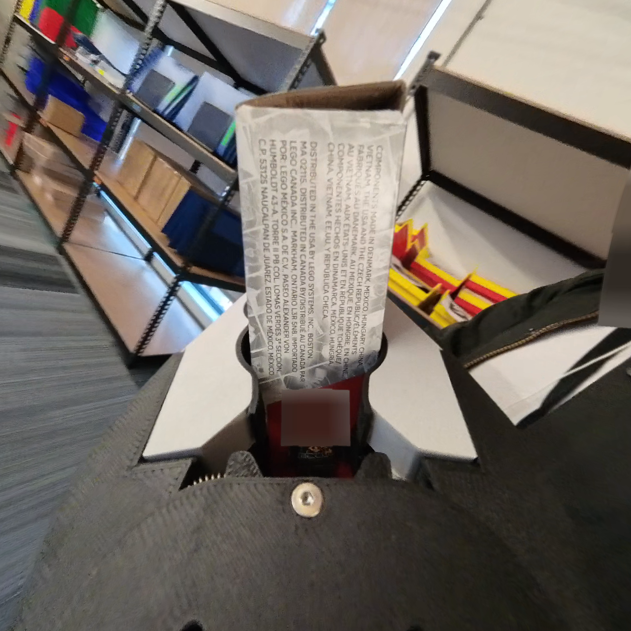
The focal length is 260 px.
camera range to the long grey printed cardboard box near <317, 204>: 3.0 in
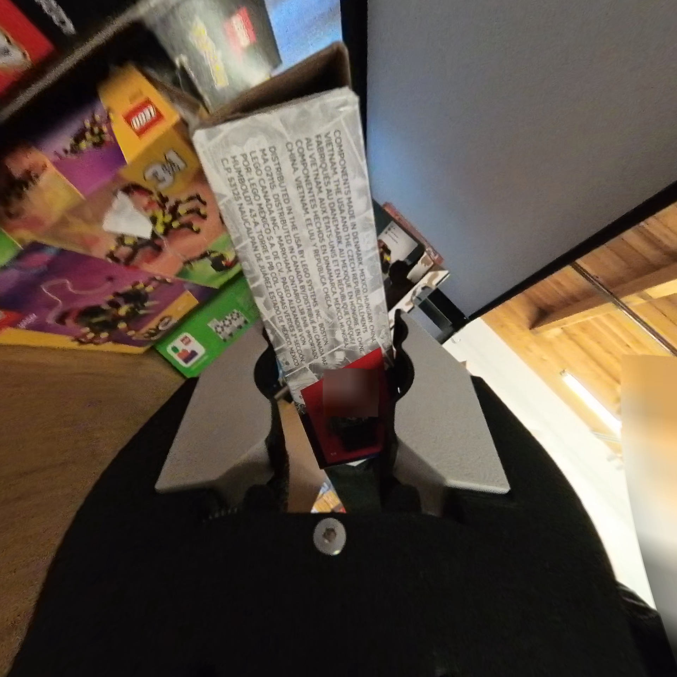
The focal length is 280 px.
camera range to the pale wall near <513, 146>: 19.1 in
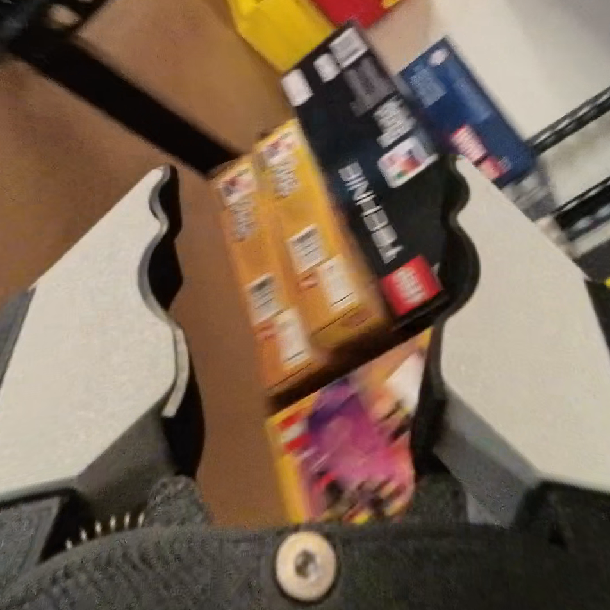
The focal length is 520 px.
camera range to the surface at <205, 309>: 14.2 in
